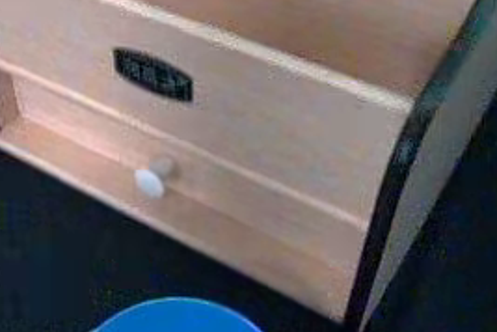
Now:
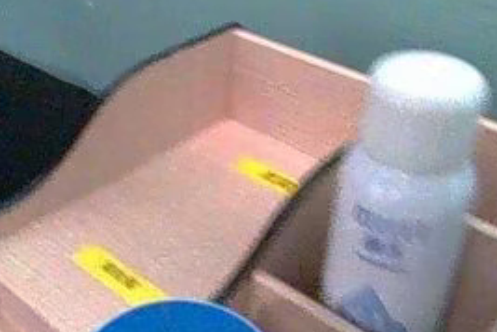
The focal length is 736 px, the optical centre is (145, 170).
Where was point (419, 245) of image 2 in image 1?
out of view
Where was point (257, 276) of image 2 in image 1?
out of view
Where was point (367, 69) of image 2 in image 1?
out of view
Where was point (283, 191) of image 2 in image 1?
out of view
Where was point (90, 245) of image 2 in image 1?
out of view
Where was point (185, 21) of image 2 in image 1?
out of view
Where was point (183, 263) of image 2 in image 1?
out of view
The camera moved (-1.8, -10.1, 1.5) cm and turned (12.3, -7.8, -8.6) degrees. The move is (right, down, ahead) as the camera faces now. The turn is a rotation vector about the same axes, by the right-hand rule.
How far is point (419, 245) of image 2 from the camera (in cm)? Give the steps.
Match in image 1: out of view, so can't triangulate
Depth by eye: about 23.5 cm
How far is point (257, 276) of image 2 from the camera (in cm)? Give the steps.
Match in image 1: out of view, so can't triangulate
Depth by eye: about 27.7 cm
